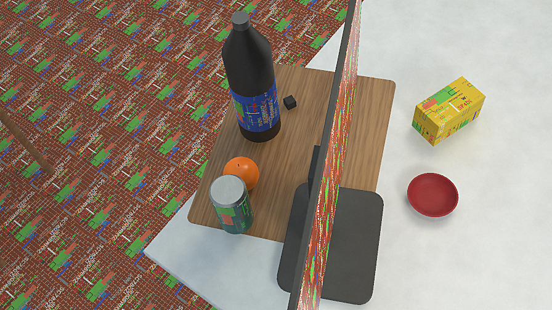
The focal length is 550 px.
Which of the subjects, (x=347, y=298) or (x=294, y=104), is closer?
(x=347, y=298)

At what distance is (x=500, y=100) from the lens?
3.787 ft

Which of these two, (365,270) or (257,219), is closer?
(365,270)

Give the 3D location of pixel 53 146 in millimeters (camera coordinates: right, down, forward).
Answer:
(-880, -35, 2192)

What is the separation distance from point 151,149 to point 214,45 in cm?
56.5

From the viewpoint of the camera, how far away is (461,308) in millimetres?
940

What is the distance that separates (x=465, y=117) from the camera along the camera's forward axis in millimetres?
1097

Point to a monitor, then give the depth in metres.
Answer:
(351, 208), 1.040 metres

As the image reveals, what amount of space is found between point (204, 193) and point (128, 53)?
4.964 feet

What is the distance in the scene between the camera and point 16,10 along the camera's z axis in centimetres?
262.4

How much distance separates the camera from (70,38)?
8.195 ft

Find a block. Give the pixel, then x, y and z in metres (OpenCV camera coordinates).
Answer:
(289, 102), at (0.029, -0.111, 1.168)

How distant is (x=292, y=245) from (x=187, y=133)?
4.082ft

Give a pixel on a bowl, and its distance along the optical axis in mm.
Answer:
(432, 195), 1049 mm

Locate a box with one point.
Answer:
[448,111]

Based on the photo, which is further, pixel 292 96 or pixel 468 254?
pixel 292 96

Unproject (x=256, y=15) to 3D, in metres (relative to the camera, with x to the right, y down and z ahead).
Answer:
(-0.087, -0.628, 2.478)

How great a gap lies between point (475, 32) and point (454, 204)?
1.502ft

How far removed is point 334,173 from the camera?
779 millimetres

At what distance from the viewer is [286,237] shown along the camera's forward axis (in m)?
1.02

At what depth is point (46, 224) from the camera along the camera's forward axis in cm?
201.1
